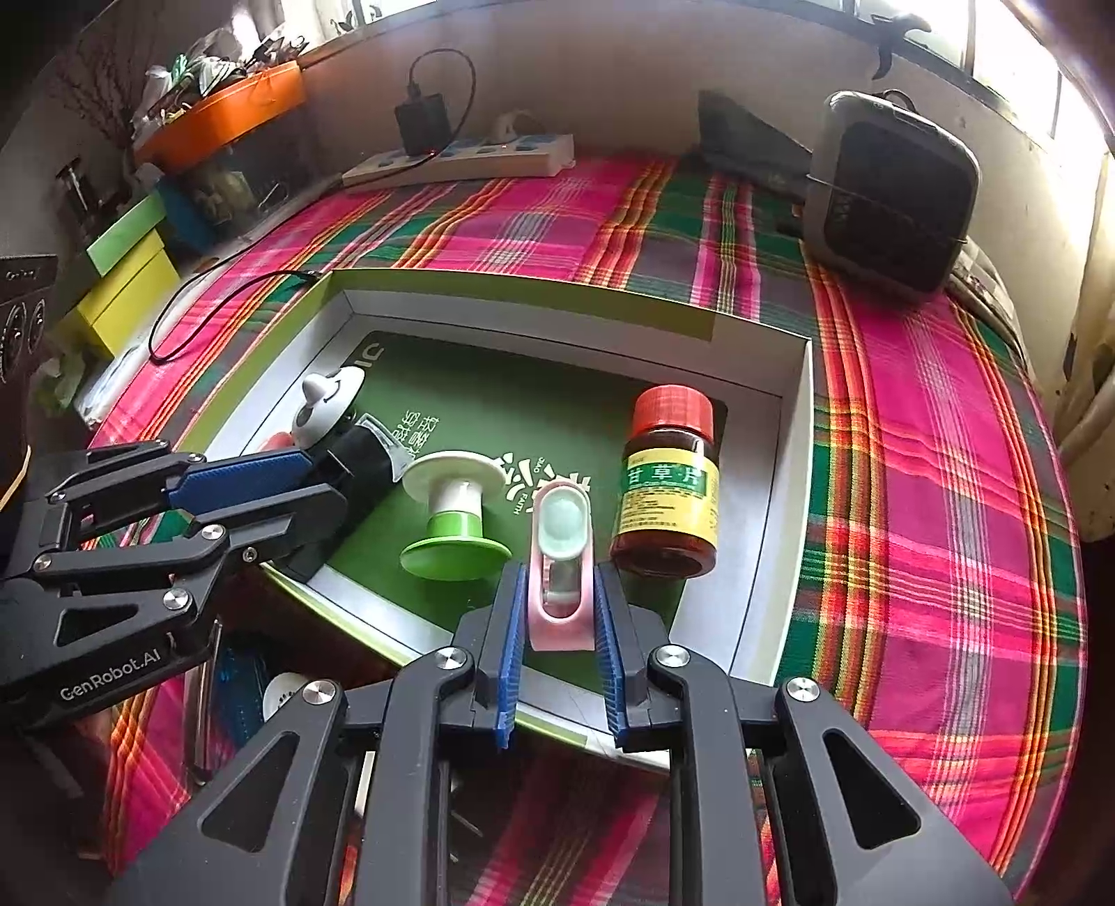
Counting items across the picture from one side, which side, left or right, should you count from for the bottle at (671, 454) to be counted after the spool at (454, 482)? left
Reading the scene left to right like a line of text, which comes first, the bottle at (671, 454) or the spool? the spool
